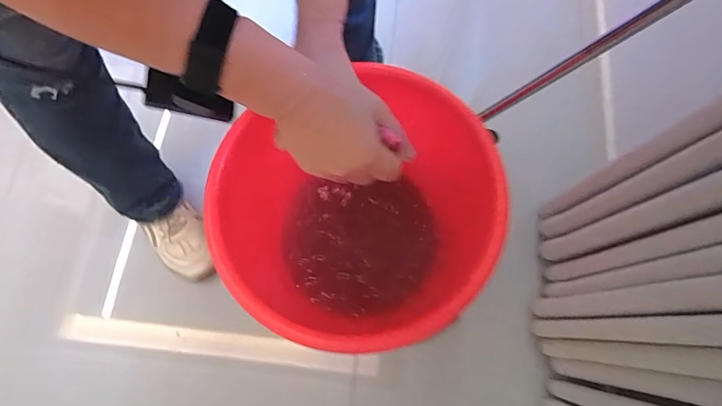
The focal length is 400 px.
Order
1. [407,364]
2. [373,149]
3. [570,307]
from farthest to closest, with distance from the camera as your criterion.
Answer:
[407,364], [570,307], [373,149]

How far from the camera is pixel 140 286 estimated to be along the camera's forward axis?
6.003 ft

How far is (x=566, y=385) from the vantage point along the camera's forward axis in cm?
62.4

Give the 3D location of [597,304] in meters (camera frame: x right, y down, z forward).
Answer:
(0.323, 0.138, 0.544)

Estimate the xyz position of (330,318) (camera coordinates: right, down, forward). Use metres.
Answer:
(-0.051, 0.193, 0.668)

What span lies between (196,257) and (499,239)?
21.11 inches

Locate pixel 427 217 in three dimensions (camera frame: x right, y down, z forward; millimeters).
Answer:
(117, 25, 701)

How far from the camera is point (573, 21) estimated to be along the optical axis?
3.120 ft

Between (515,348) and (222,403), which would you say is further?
(222,403)

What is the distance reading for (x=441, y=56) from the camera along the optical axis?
1187 millimetres

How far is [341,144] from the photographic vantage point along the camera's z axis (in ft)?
1.12

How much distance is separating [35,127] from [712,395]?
77.3 centimetres

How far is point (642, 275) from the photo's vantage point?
17.40 inches

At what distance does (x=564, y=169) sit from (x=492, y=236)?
1.286 feet

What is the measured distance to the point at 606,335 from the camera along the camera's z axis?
49.6 centimetres

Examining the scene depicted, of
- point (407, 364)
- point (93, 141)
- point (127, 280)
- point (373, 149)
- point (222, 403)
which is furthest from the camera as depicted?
point (127, 280)

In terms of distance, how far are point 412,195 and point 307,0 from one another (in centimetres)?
41.9

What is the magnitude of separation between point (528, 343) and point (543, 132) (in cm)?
45.1

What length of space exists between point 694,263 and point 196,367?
1.06 meters

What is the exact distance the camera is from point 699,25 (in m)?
0.74

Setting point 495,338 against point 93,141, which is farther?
point 495,338

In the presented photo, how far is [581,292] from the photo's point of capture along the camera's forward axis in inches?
23.58

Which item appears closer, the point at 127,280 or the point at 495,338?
the point at 495,338
